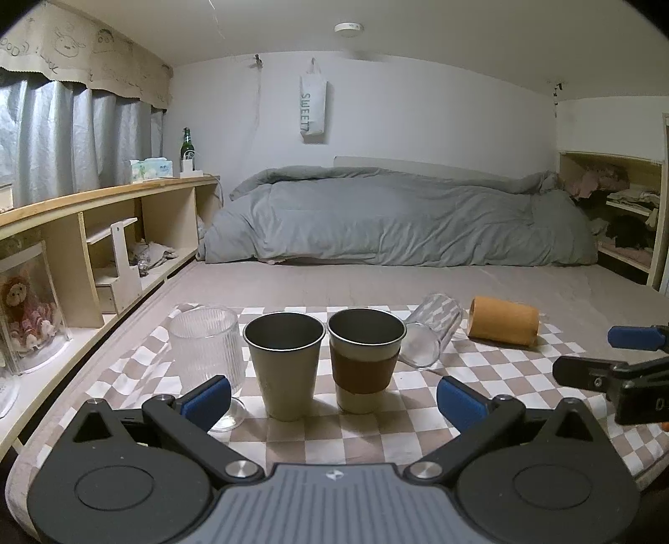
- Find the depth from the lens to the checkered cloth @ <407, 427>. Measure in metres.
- ~0.324 metres
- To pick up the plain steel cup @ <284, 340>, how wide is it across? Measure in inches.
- ~2.6 inches
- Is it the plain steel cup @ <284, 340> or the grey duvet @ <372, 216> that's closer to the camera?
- The plain steel cup
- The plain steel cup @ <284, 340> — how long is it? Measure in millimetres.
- ~119 millimetres
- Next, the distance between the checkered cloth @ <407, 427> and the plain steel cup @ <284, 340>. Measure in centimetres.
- ~17.2 centimetres
